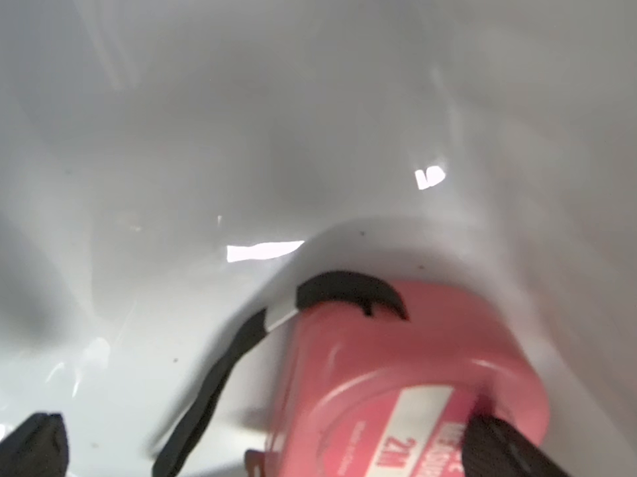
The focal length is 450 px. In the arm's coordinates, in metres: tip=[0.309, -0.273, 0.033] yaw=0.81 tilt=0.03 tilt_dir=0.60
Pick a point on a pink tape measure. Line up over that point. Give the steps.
Pink tape measure: at (395, 412)
Spot straight below the gripper: (265, 388)
Offset right in the picture ≈ 0.026 m
Offset up in the picture ≈ 0.009 m, after correcting for the viewing angle (in raw pixels, the point is below the landing spot)
Picture right, in the arm's axes = (cos(yaw), sin(yaw)) = (cos(0.81), sin(0.81)) = (0.689, 0.724)
Picture up, in the arm's axes = (-sin(yaw), cos(yaw)) = (-0.724, 0.689)
Move = offset right * picture right + offset up * picture up = 0.026 * (0.689, 0.724) + 0.009 * (-0.724, 0.689) = (0.011, 0.025) m
Goal = tip + move = (0.309, -0.273) + (0.011, 0.025) = (0.320, -0.248) m
Length of the move = sqrt(0.011^2 + 0.025^2) = 0.027 m
Lined up to begin with (within 0.02 m)? 0.027 >= 0.02, so no
